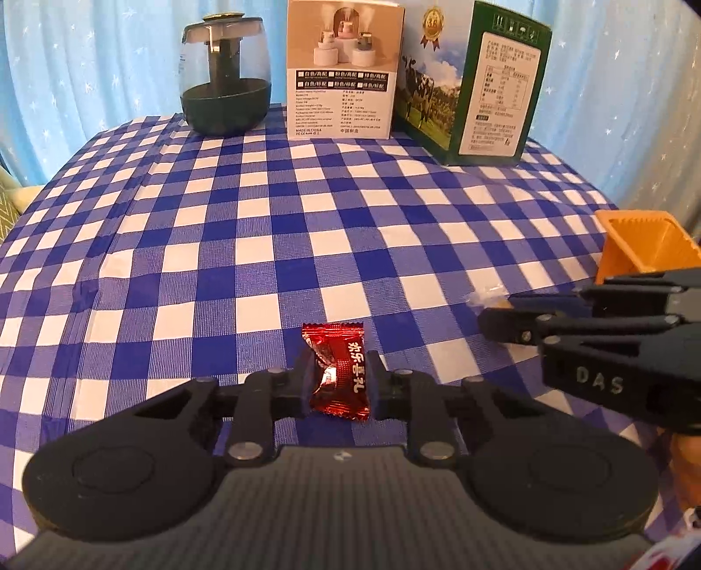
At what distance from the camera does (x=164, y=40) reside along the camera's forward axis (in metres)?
0.487

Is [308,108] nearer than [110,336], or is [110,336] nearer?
[110,336]

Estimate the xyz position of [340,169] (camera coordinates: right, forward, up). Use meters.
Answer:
(-0.001, 0.324, 0.111)

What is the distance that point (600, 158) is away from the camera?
1.994 ft

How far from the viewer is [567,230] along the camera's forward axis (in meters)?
0.284

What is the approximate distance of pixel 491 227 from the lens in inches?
10.71

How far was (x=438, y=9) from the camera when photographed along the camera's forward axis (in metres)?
0.260

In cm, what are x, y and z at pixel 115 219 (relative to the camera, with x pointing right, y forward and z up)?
(-20.8, 24.7, 5.3)

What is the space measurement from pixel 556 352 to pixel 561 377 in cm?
1.0

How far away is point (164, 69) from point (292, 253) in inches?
25.47

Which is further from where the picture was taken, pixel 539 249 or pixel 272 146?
pixel 272 146

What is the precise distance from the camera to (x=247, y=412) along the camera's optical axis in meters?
0.075

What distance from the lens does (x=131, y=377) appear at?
0.156 meters

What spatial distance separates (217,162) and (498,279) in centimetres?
30.1

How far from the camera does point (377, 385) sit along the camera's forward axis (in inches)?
4.05

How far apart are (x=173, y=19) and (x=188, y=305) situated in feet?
2.165

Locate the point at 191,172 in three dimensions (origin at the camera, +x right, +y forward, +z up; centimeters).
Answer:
(-15.9, 31.0, 11.1)

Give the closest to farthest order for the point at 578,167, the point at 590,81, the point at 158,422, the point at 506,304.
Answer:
the point at 158,422 < the point at 506,304 < the point at 590,81 < the point at 578,167

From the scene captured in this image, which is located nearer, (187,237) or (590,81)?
(187,237)

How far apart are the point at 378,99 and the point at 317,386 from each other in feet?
1.115

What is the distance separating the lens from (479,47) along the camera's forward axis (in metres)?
0.248

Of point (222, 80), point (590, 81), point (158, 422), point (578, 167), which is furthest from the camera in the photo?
point (578, 167)

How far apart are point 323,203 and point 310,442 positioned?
19.4 cm
